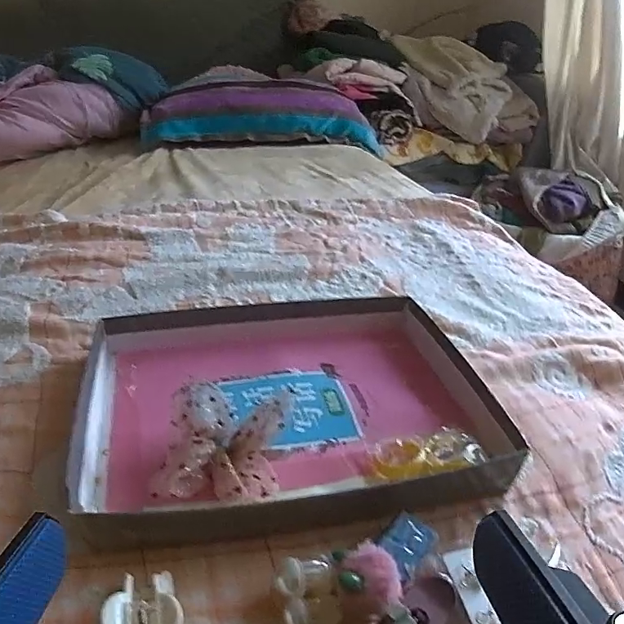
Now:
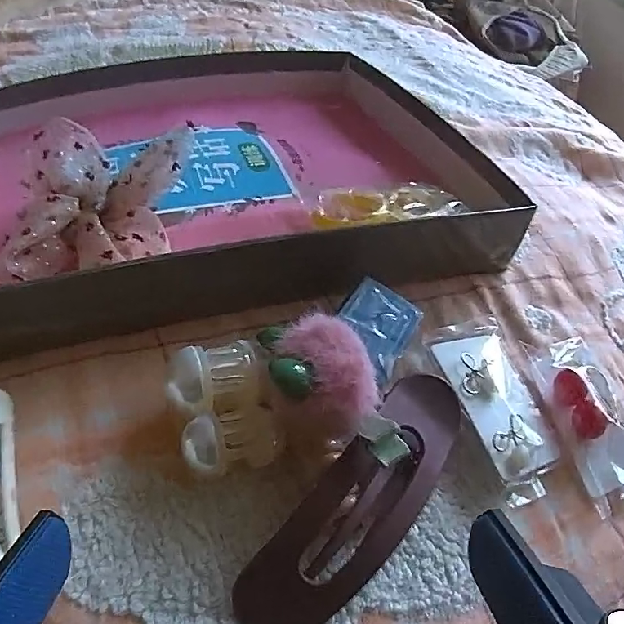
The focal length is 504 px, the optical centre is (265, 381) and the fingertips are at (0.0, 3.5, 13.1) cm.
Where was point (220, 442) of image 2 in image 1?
[307, 614]
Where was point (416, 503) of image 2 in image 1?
out of view
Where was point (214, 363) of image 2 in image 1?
[306, 569]
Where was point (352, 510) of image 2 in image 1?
out of view
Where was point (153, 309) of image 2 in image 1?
[263, 527]
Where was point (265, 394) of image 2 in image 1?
[334, 589]
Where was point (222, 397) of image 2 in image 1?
[309, 589]
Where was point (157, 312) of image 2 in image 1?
[266, 528]
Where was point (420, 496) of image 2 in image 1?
out of view
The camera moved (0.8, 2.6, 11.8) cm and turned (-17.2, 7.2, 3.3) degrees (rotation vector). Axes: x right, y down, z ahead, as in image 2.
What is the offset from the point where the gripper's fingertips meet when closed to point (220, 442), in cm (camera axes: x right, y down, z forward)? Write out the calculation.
Match in image 1: (307, 614)
Lens distortion: too large to triangulate
Estimated depth ≈ 15.2 cm
Right of the camera = (x - centre x) * depth / focal length = (220 - 265) * 15.2 / 504 = -1.4 cm
Down from the camera = (y - centre y) * depth / focal length = (442 - 381) * 15.2 / 504 = 1.8 cm
From the fingertips = (right, down, depth) - fingertips = (-1.4, 1.8, 15.2) - (0.0, 3.5, 13.1) = (-1.4, -1.7, 2.1) cm
Between the fingers? no
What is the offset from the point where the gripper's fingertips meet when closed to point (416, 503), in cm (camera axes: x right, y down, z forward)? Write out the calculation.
Match in image 1: out of view, so can't triangulate
Estimated depth ≈ 15.6 cm
Right of the camera ≈ 4.9 cm
Down from the camera ≈ 4.0 cm
From the fingertips = (right, down, depth) - fingertips = (4.9, 4.0, 15.6) - (0.0, 3.5, 13.1) = (4.9, 0.5, 2.5) cm
Between the fingers? no
